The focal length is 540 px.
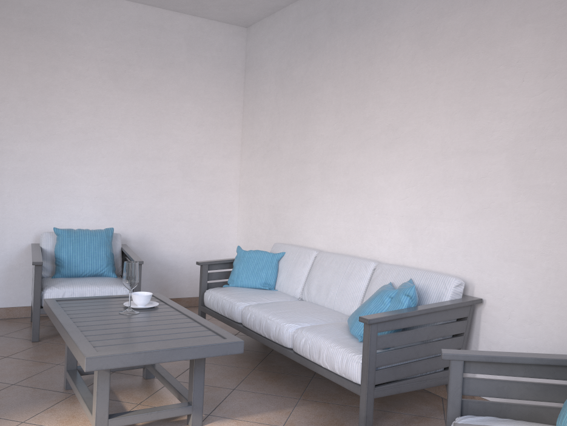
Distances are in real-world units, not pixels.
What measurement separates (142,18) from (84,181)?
5.33 ft

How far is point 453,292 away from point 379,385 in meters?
0.68

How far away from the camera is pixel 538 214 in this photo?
107 inches

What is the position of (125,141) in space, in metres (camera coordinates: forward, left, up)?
(5.03, 1.48, 0.67)

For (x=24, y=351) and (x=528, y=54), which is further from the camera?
(x=24, y=351)

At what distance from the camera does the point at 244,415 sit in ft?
9.27

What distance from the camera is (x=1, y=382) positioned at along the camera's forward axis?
3116mm

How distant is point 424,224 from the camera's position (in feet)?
11.1

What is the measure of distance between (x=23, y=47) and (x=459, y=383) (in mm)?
4336

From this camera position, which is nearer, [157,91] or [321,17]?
[321,17]

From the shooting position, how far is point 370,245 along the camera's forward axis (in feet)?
12.6

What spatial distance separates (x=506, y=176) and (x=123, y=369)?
2.45 metres

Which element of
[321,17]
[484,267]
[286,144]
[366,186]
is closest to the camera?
[484,267]

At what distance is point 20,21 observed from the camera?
4.53 m

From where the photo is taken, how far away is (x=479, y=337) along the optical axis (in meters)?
3.01

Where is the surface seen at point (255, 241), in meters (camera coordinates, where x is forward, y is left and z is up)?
(5.31, 0.28, -0.28)

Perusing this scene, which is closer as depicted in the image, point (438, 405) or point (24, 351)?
point (438, 405)

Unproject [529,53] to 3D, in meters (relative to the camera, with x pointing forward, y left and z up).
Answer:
(2.79, -1.28, 0.83)

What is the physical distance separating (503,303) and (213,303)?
6.97ft

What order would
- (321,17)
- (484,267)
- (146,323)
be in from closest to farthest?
(146,323) < (484,267) < (321,17)

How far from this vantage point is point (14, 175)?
4563 millimetres

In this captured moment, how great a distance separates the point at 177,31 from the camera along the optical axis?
5.23 meters

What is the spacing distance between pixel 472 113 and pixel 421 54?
612 millimetres
